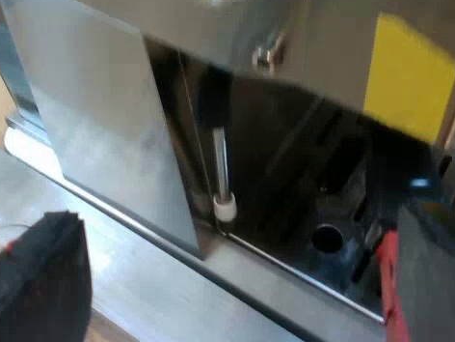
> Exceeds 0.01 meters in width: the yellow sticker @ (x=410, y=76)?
yep
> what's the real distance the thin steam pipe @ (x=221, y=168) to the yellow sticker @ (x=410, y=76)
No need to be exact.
14 centimeters
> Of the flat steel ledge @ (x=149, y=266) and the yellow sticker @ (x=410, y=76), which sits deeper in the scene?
the flat steel ledge
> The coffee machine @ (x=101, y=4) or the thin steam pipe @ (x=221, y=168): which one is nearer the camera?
the coffee machine
